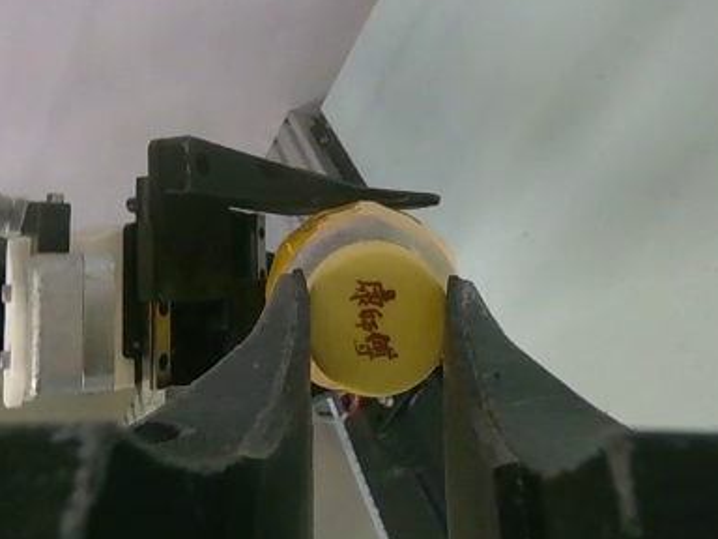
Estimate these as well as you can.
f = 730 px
(1) Along the viewing direction, how far away is the surface at 679,532?
Solution: Around 0.035 meters.
(2) Please determine whether the surface at 404,289 is closer to the camera than the surface at 298,382.
Solution: No.
(3) Report the depth value at the surface at 473,214.
Solution: The camera is 0.571 meters from the surface at 473,214.
(4) Report the depth value at the surface at 204,317.
Solution: Looks like 0.307 meters.
(5) How far does the surface at 593,233 lie from the point of view of this shot?
Solution: Maybe 0.471 meters.
(6) Are the camera and the surface at 414,296 separated by more than 0.3 meters?
Solution: No.
